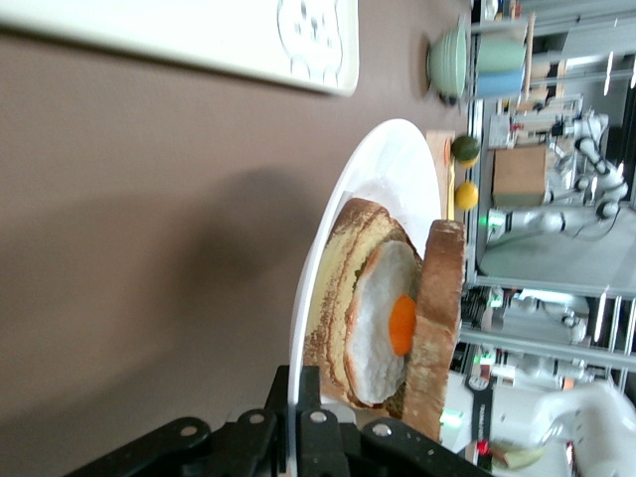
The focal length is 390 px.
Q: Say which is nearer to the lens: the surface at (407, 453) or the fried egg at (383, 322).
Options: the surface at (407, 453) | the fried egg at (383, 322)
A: the surface at (407, 453)
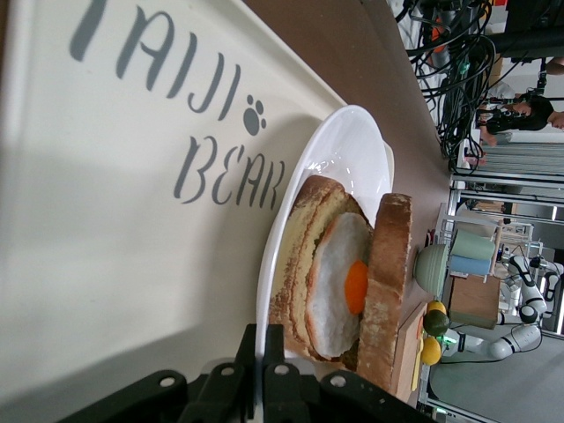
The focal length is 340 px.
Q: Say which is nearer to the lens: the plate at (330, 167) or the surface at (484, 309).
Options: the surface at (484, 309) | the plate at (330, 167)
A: the plate at (330, 167)
